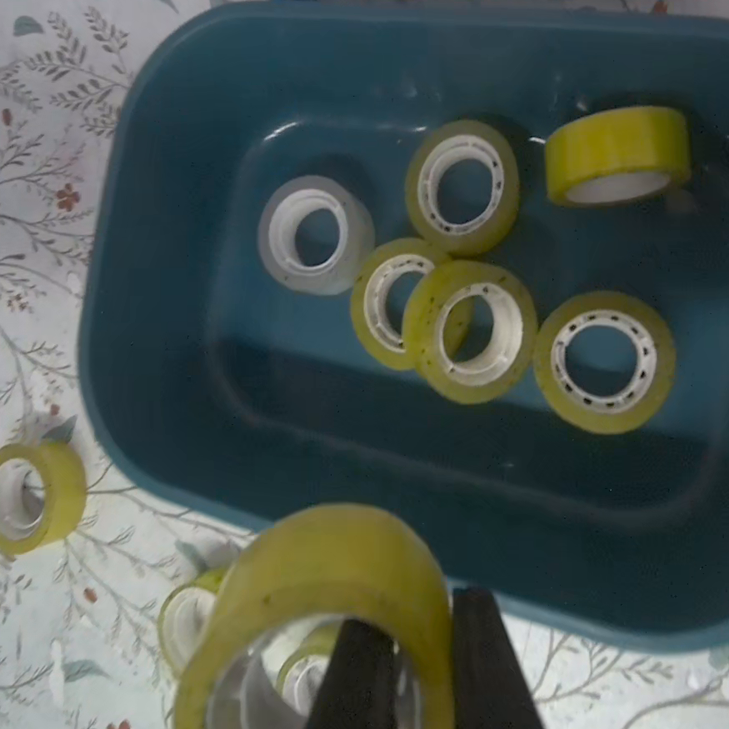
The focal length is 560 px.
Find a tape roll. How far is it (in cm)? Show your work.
Location: (602, 413)
Edge pixels: (536, 362), (675, 362)
Span in the image = 675 − 536 = 139 px
Actual span ≈ 4.8 cm
Depth = focal length × actual span / span in the image = 560 × 4.8 / 139 = 19.3 cm
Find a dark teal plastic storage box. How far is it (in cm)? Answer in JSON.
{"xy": [652, 538], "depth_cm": 20.1}
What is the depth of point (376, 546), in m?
0.086
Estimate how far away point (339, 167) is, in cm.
25.3
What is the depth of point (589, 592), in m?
0.167
